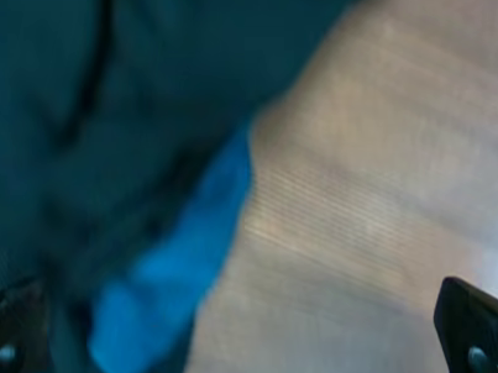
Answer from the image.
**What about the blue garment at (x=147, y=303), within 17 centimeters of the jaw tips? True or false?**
true

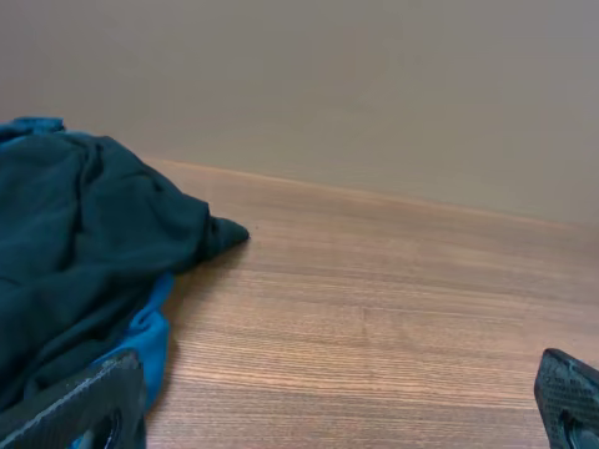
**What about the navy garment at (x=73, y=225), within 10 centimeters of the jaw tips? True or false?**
false

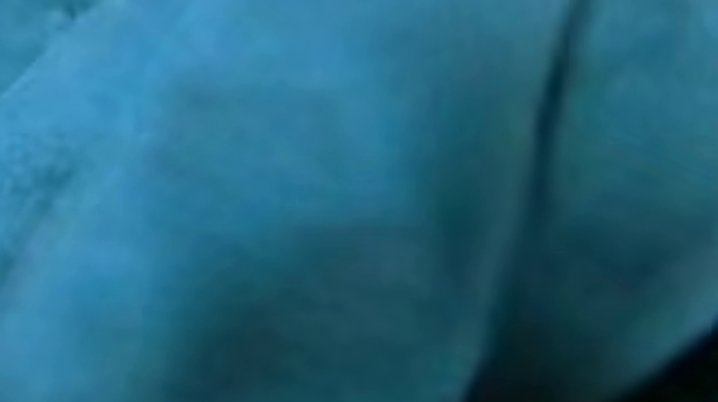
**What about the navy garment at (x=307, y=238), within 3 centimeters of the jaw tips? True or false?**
true

